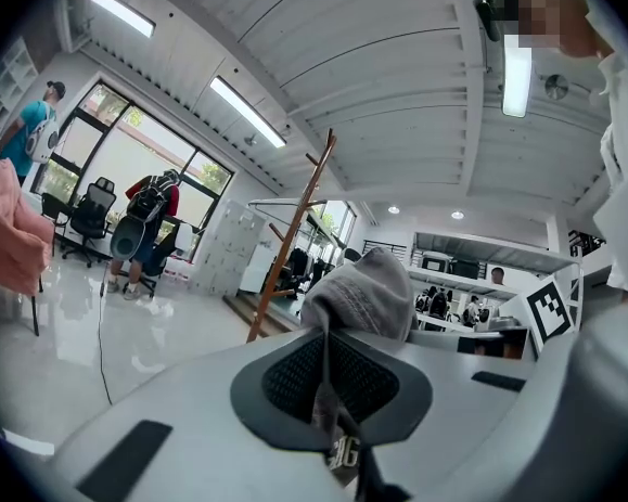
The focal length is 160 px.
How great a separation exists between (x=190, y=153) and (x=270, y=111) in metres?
2.020

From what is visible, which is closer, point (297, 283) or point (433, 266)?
point (433, 266)

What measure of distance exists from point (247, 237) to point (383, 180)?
2782 millimetres

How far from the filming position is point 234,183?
320.8 cm

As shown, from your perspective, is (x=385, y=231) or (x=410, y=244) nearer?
(x=410, y=244)

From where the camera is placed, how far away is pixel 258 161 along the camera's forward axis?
10.413ft

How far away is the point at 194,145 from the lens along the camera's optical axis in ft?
8.388

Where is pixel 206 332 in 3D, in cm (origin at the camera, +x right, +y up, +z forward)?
(-127.0, -96.3, 165.0)

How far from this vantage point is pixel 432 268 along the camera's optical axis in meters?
1.435

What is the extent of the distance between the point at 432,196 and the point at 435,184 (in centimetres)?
22.9

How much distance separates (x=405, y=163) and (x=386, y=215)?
6.216 metres

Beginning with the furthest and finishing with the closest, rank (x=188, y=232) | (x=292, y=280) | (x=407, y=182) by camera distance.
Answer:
(x=292, y=280), (x=407, y=182), (x=188, y=232)

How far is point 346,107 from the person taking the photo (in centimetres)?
146.9

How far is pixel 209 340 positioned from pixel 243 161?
331.9 cm

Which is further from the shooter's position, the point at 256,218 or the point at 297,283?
the point at 297,283

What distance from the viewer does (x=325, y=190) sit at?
10.227ft

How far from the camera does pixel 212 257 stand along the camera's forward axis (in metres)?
2.719

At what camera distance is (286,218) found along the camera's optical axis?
4.437m

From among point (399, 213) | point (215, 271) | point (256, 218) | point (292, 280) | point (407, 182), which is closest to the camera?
point (407, 182)

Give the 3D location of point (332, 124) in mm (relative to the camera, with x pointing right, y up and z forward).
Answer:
(220, 1634, 1766)

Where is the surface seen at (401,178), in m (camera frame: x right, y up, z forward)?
(1.386, 1.153, 2.249)

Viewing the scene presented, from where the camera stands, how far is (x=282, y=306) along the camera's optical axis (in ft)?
10.946

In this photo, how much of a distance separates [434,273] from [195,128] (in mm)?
4214
